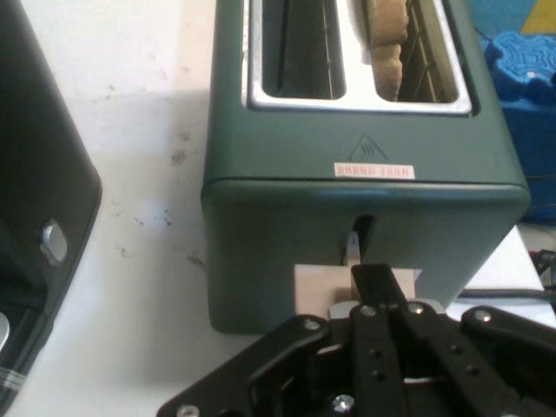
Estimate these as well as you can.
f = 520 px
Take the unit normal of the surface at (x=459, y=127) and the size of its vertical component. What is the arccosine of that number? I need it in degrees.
1
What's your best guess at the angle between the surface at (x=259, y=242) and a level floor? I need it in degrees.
89
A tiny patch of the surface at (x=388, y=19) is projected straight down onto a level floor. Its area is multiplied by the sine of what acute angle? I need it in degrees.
38
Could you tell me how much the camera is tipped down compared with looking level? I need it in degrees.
56
